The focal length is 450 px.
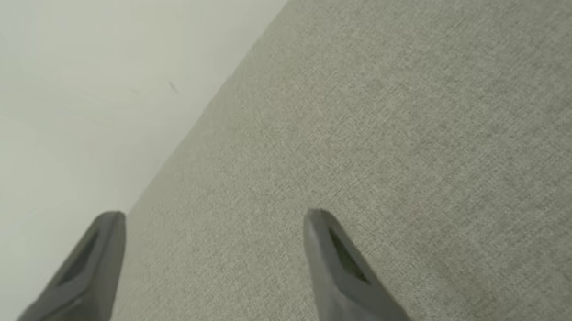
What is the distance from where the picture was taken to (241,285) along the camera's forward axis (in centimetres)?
22.9

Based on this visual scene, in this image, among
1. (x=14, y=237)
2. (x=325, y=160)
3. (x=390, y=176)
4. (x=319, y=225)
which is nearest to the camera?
(x=319, y=225)

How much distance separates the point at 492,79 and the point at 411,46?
5.1cm

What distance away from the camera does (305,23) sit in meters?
0.33

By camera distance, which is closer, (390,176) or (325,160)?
(390,176)

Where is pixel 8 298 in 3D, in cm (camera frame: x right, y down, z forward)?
(-43.8, 22.0, 66.0)

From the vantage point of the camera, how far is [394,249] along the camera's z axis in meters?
0.18

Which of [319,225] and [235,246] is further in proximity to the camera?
[235,246]

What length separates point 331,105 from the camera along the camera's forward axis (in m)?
0.25

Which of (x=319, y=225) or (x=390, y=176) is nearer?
(x=319, y=225)

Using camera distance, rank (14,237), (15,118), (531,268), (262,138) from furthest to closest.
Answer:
1. (14,237)
2. (15,118)
3. (262,138)
4. (531,268)

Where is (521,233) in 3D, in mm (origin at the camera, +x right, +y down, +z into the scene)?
(73, 23, 148)

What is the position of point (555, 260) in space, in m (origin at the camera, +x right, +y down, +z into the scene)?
(0.078, 0.029, 0.138)

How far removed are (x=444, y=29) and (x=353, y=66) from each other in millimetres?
50

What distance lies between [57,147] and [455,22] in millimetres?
509

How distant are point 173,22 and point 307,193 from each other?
1.208 feet

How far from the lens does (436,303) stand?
15.6 centimetres

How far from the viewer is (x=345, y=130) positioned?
22.8 cm

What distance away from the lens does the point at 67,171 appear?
576 mm

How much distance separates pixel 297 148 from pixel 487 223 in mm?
115

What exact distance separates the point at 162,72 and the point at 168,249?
11.64 inches

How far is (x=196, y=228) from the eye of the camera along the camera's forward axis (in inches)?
11.50

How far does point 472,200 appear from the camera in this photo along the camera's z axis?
164 millimetres
